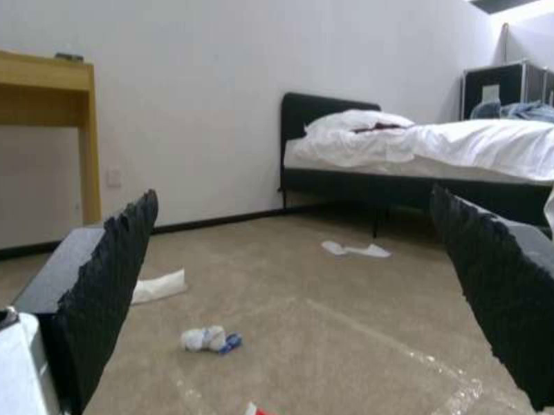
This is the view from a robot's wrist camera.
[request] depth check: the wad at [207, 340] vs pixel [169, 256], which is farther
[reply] pixel [169, 256]
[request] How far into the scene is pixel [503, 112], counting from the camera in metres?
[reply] 2.01
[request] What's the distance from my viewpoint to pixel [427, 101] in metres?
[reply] 4.45
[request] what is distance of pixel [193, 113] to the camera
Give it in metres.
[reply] 2.55
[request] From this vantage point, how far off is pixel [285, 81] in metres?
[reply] 3.05
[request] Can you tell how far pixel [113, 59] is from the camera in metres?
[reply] 2.18
